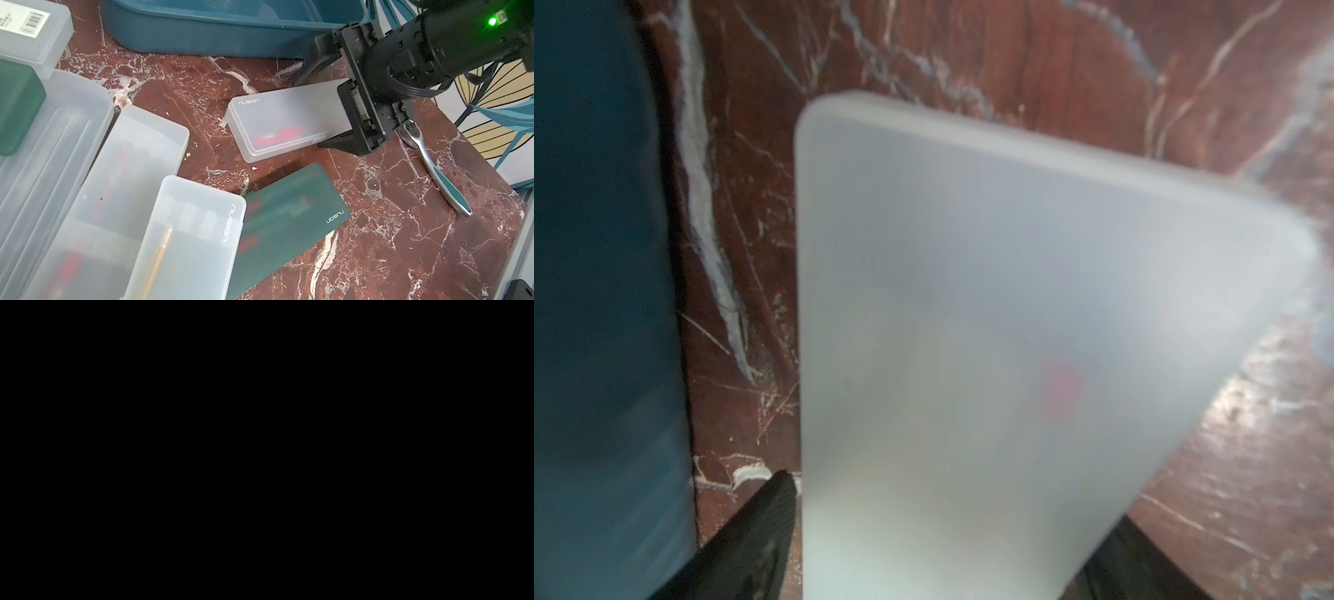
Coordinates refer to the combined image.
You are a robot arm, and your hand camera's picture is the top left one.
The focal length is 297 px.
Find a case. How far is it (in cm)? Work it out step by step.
Pixel: (283, 121)
Opposite edges: (283, 89), (294, 150)
Size in the image = sqrt((294 - 283)**2 + (150 - 89)**2) = 62 px
Real size ~ 7.7 cm
Distance = focal length * real size / size in the image = 297 * 7.7 / 62 = 36.9 cm
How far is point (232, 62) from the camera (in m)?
0.39
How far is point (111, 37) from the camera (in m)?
0.34
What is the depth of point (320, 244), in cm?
32.5
